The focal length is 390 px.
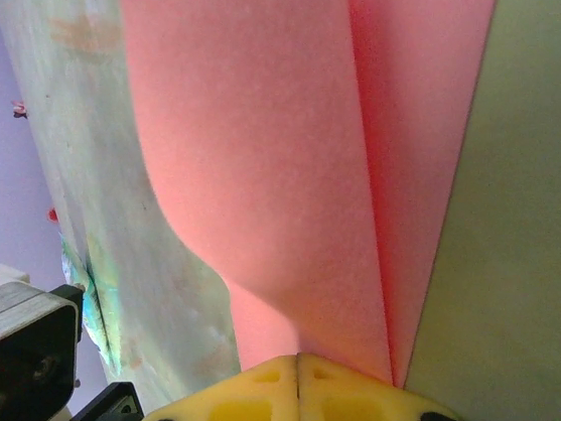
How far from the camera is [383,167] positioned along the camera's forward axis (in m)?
0.063

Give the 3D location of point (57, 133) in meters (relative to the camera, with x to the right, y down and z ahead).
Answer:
(-0.199, -0.069, 0.355)

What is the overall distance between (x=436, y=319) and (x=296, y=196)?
31 mm

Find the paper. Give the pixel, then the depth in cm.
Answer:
[267,148], 7.0 cm

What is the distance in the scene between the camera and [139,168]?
0.572 ft

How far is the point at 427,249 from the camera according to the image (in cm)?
6.0

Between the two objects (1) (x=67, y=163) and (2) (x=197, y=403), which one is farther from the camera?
(1) (x=67, y=163)

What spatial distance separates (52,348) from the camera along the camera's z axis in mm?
127

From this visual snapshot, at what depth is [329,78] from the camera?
0.063 meters

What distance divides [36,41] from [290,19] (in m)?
0.344

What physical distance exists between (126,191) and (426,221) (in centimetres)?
17.7

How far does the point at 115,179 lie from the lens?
0.218 meters

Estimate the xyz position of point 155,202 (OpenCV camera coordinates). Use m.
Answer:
(-0.053, -0.003, 0.168)

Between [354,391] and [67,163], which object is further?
[67,163]

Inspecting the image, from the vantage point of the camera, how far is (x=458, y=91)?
0.164 ft

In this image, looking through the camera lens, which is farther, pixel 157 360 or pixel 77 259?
pixel 77 259

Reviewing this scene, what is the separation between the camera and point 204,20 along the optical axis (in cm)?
6.7

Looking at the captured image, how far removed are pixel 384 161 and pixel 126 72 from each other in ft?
0.426
